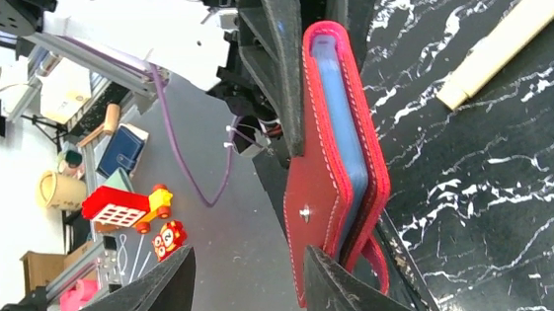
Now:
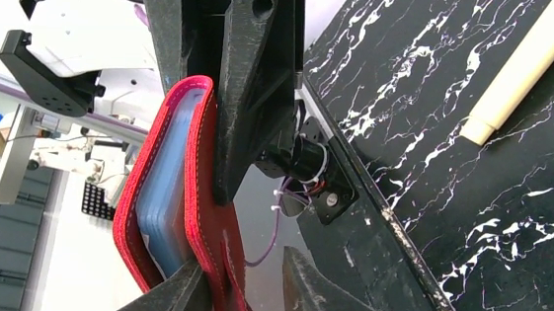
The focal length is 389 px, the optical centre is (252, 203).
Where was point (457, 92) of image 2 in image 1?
[433, 53]
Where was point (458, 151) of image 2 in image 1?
[429, 112]
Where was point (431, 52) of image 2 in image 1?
[410, 6]
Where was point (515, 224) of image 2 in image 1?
[474, 186]
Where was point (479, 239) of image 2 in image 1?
[440, 196]
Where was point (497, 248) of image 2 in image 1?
[455, 206]
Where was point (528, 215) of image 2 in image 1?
[486, 179]
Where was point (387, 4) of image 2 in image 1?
out of view
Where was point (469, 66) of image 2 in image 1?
[448, 29]
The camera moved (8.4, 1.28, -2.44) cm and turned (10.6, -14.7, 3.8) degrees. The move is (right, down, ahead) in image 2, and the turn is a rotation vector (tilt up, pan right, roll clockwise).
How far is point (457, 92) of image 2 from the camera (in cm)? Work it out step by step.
Match in image 1: (433, 53)
Lens distortion: small
Corrected for the turn = (433, 53) rotated by (-10.6, 14.7, -3.8) degrees = (548, 98)
Disparity in x = 548 - 457 = 91 px
Pixels from centre = 548 - 252 = 296 px
Depth = (focal length * move right - pixels from centre * move ahead) / disparity = (389 * 8.4 - 296 * (-2.44)) / 91 = (3267.6 - (-722.24)) / 91 = 3989.84 / 91 = 43.8 cm
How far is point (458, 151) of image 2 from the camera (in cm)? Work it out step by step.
Match in image 1: (429, 112)
Lens distortion: small
Corrected for the turn = (429, 112) rotated by (-10.6, 14.7, -3.8) degrees = (555, 161)
Disparity in x = 555 - 458 = 97 px
Pixels from centre = 555 - 252 = 303 px
Depth = (focal length * move right - pixels from centre * move ahead) / disparity = (389 * 8.4 - 303 * (-2.44)) / 97 = (3267.6 - (-739.32)) / 97 = 4006.92 / 97 = 41.3 cm
